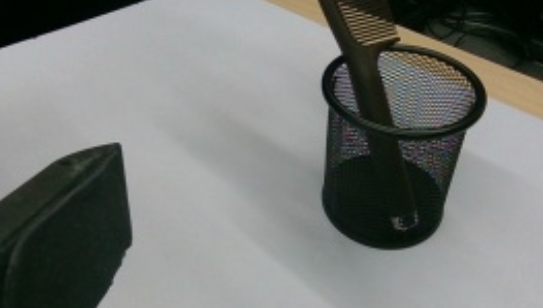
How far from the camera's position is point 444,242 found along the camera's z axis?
0.932 feet

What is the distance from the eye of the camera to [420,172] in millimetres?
240

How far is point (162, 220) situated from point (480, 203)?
8.60 inches

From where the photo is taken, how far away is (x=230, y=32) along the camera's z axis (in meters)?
0.499

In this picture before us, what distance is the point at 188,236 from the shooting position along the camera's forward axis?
0.297 metres

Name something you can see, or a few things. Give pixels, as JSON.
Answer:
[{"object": "black mesh pen cup", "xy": [403, 149]}]

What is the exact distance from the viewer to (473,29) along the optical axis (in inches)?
69.72

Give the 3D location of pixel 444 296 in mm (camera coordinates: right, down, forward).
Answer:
(100, 82, 257)

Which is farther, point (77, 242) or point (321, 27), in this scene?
point (321, 27)

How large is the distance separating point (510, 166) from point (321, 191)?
5.83 inches

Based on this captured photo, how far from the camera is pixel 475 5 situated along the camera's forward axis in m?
1.896

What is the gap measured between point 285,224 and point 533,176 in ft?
0.620

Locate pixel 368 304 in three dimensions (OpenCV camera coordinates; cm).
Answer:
(5.5, 8.5, 25.6)

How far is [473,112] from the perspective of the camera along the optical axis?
0.222 metres

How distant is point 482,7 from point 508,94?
5.550ft

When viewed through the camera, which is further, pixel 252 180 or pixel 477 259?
pixel 252 180

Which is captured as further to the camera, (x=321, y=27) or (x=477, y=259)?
(x=321, y=27)

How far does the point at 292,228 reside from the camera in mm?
298
